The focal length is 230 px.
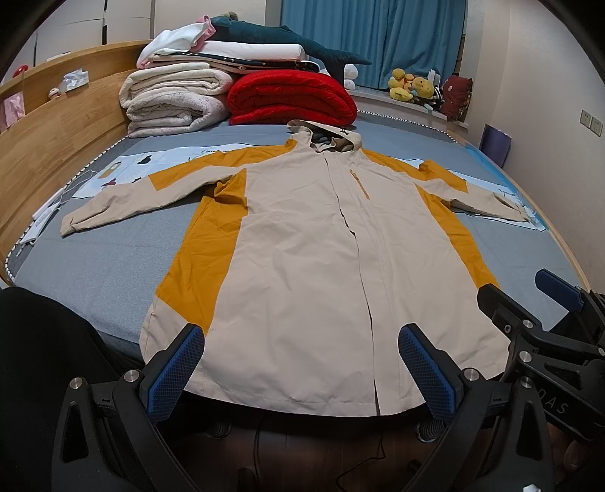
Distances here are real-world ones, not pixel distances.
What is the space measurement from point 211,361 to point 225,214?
28.3 centimetres

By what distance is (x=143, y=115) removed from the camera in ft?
2.512

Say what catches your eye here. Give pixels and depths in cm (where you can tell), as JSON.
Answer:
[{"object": "folded red quilt", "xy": [293, 98], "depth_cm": 79.9}, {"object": "grey-blue bed", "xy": [94, 272]}, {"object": "wooden headboard", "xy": [57, 128]}]

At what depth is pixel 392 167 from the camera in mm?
649

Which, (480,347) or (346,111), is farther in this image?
(346,111)

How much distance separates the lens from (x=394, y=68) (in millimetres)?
1402

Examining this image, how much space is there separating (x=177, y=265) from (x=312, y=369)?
0.247 meters

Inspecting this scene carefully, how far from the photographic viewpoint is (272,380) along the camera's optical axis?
23.4 centimetres

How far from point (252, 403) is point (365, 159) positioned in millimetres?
681

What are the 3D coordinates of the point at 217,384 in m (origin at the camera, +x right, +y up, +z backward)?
(-0.096, -0.147, -0.226)

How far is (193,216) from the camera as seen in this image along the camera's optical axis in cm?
43.5

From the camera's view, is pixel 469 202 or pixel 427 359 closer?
pixel 427 359

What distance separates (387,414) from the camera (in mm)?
211

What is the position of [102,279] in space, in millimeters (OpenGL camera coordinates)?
(-368, -41, -309)

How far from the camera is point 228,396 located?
0.725 ft

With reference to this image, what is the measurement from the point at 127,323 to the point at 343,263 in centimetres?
35.1

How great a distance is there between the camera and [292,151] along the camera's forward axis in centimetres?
60.9

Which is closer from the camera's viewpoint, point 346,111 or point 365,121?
point 346,111
